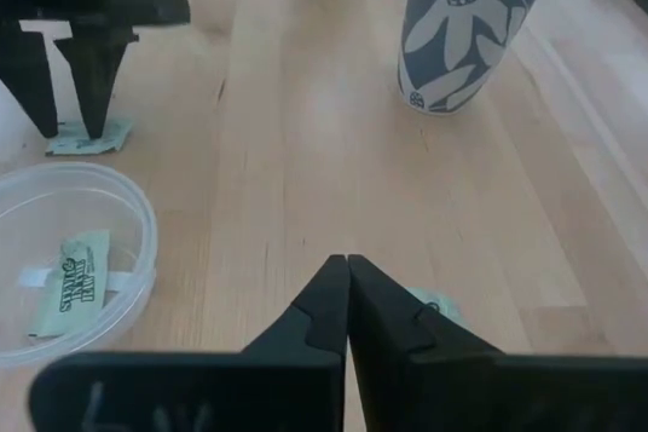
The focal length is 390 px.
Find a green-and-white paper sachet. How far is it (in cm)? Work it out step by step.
Position in the image: (75, 287)
Endpoints: (47, 276), (104, 294)
Apparent size = sqrt((104 - 47)**2 + (294 - 276)**2) = 60 px
Actual size ~ 3.5 cm
Depth = focal length * actual size / apparent size = 390 * 3.5 / 60 = 22.8 cm
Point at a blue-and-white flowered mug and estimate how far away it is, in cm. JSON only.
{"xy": [460, 28], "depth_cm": 25.9}
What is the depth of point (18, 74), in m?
0.258
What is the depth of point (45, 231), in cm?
22.6
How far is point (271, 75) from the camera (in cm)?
34.9
